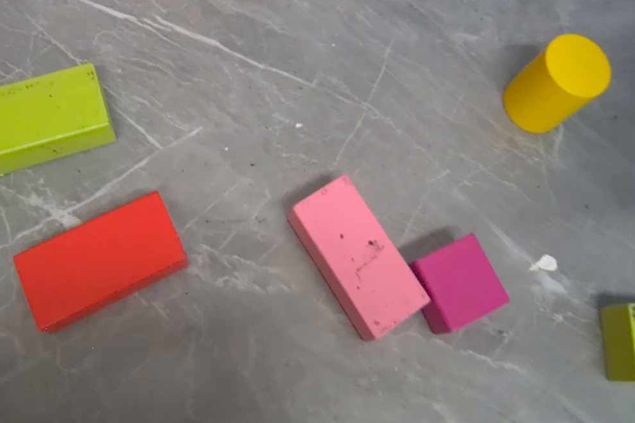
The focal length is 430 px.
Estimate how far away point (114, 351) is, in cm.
17.5
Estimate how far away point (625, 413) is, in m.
0.18
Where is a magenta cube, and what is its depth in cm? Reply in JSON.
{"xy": [459, 276], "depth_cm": 17.7}
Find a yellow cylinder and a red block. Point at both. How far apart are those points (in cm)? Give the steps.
Yellow cylinder: at (565, 78), depth ≈ 18.7 cm
Red block: at (119, 252), depth ≈ 17.0 cm
Gap in the image plane ≈ 20.0 cm
Depth gap = 18.7 − 17.0 = 1.7 cm
Distance = √(gap in the image plane² + depth gap²) = √(20.0² + 1.7²) = 20.1 cm
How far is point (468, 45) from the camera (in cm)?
22.6
